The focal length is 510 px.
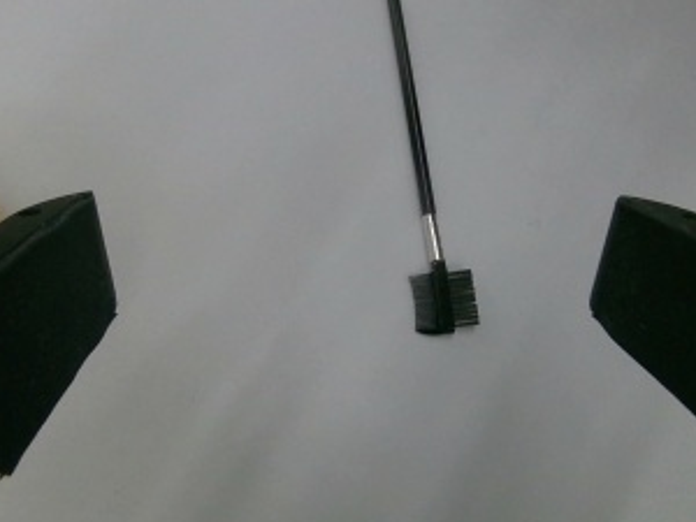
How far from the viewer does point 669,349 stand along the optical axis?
3.11 inches

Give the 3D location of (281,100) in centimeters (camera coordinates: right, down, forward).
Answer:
(-3.0, -7.2, 22.6)

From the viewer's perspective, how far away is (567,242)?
22.2 cm

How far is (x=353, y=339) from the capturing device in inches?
8.00

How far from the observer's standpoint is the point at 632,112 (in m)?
0.240

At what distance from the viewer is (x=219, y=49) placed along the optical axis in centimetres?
23.0

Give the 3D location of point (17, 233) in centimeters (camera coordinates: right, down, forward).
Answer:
(-4.8, -0.4, 7.1)

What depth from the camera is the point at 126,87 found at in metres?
0.222

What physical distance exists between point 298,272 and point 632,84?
183mm

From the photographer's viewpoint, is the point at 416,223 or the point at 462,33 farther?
the point at 462,33

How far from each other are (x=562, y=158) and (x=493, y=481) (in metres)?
0.142

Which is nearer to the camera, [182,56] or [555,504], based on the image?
[555,504]

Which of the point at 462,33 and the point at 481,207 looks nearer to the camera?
the point at 481,207

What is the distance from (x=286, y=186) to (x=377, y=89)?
0.063 m

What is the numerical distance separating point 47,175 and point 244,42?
106mm

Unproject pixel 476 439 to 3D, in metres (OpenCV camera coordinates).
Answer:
(0.050, 0.069, 0.198)

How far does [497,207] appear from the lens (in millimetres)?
223

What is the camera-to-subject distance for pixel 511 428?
0.657 feet

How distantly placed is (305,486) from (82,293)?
137 mm

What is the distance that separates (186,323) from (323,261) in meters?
0.061

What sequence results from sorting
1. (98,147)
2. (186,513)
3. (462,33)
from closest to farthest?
(186,513) → (98,147) → (462,33)

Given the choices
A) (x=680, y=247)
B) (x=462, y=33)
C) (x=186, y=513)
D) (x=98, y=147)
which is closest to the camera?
(x=680, y=247)

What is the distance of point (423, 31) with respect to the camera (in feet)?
0.793
